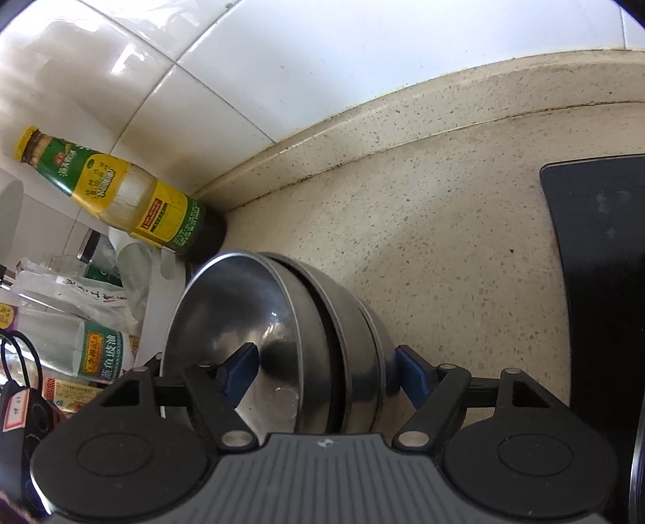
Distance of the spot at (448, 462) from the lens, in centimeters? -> Approximately 4.7 cm.
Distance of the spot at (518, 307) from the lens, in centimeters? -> Approximately 13.9 cm.
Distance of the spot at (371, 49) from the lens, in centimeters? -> Approximately 16.2 cm.
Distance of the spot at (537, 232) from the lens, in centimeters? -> Approximately 14.3 cm.
